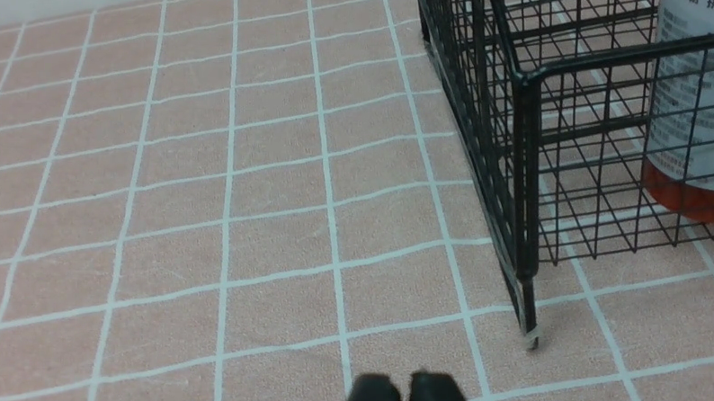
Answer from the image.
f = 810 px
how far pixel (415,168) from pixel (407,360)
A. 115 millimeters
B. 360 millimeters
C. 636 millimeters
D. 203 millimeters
A. 115 millimeters
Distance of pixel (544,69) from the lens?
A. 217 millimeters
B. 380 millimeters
A. 217 millimeters
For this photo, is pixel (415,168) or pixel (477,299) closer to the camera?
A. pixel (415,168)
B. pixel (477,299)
B. pixel (477,299)
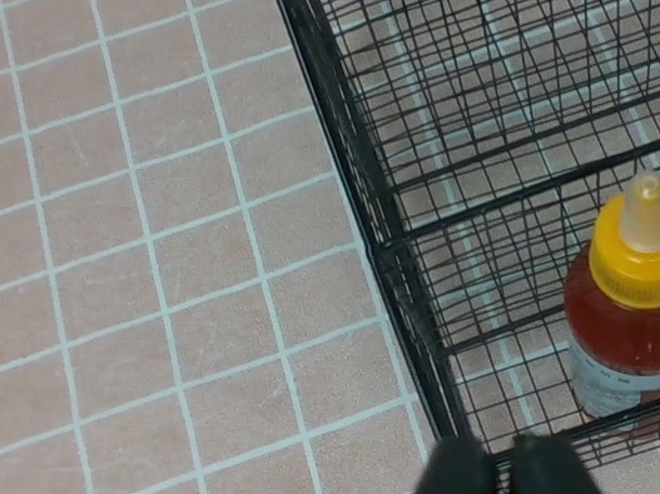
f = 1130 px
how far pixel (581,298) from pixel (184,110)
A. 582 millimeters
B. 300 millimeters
B. 300 millimeters
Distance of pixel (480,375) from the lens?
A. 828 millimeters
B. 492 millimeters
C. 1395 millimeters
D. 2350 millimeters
B. 492 millimeters
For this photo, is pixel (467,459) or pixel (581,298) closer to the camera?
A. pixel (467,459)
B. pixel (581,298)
A. pixel (467,459)
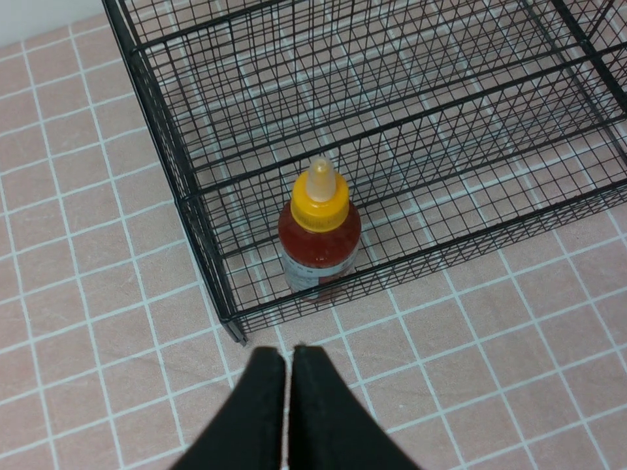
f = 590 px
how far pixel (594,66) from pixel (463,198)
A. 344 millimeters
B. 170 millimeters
B. 170 millimeters
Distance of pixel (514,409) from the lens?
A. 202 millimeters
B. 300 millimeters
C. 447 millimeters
C. 447 millimeters
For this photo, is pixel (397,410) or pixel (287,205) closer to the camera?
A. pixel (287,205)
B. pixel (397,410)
A. pixel (287,205)
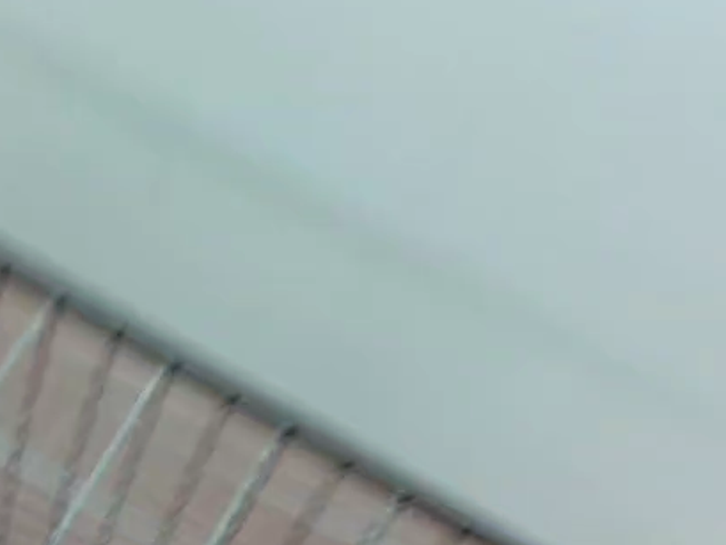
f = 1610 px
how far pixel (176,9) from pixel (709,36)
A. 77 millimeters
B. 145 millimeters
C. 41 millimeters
B. 145 millimeters
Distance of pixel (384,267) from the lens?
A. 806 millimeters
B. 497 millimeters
B. 497 millimeters
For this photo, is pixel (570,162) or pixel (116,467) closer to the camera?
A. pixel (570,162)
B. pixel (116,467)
A. pixel (570,162)
